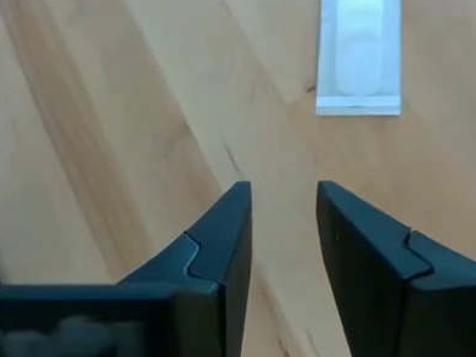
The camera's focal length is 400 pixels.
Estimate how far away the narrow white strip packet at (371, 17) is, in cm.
17.2
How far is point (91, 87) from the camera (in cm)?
21.3
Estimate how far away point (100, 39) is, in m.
0.22
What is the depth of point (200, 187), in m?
0.19
